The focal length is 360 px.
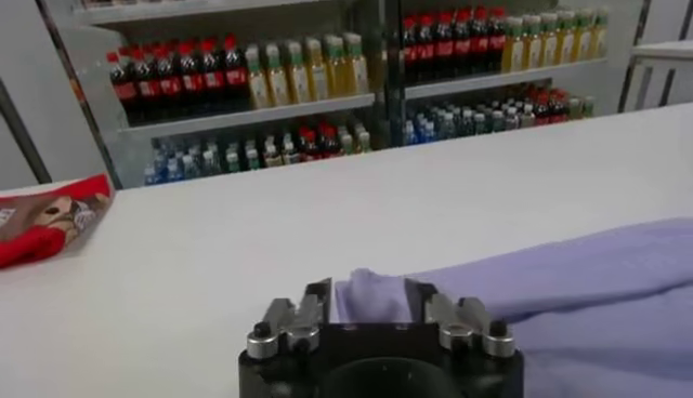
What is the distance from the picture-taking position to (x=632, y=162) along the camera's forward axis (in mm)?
455

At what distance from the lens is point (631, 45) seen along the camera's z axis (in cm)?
133.3

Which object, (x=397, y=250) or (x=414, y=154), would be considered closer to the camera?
(x=397, y=250)

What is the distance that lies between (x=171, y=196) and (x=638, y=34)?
5.499 feet

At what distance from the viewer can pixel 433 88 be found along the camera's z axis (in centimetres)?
131.5

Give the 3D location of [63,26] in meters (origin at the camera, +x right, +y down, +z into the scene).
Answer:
(-0.786, -0.483, 0.967)

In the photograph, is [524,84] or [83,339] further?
[524,84]

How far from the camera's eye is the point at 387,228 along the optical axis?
0.375 meters

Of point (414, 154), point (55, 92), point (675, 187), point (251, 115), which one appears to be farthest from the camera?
point (55, 92)

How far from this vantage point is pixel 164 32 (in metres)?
1.308

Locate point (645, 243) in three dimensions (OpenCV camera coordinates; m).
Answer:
(0.262, 0.037, 0.311)

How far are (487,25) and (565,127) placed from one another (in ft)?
3.007

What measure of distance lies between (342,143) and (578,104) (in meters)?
1.038

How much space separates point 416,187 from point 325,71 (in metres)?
0.921

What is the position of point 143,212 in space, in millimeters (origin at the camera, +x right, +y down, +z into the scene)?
(-261, 13, 447)

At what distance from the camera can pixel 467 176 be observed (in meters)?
0.465

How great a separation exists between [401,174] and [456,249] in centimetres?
17.3

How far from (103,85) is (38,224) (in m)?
0.918

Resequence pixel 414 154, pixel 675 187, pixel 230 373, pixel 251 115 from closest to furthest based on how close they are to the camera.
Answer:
1. pixel 230 373
2. pixel 675 187
3. pixel 414 154
4. pixel 251 115

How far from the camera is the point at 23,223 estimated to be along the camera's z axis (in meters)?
0.395

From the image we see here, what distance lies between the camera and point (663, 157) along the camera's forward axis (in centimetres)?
46.3

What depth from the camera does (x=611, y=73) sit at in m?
1.462

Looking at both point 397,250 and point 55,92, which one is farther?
point 55,92
